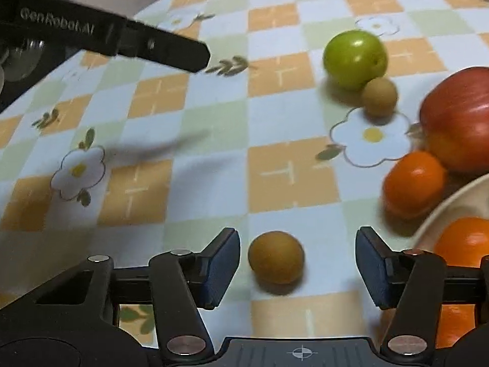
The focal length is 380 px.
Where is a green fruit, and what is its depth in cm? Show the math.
Pixel: (355, 57)
Opposite edges: (329, 75), (380, 41)
Span in pixels = sqrt((380 - 329)^2 + (75 - 41)^2) = 61 px
Physical span ≈ 4.4 cm
Depth = focal length * physical span / span in pixels = 380 * 4.4 / 61 = 27.4 cm
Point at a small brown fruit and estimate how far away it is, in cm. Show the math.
Pixel: (274, 252)
Opposite edges: (248, 257), (304, 257)
Span in pixels = 304 - 248 = 56 px
Physical span ≈ 2.7 cm
Depth = focal length * physical span / span in pixels = 380 * 2.7 / 56 = 18.3 cm
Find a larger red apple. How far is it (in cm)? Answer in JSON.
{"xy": [470, 121], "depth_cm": 17.7}
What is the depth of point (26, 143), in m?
0.305
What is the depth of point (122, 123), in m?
0.299
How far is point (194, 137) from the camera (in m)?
0.273
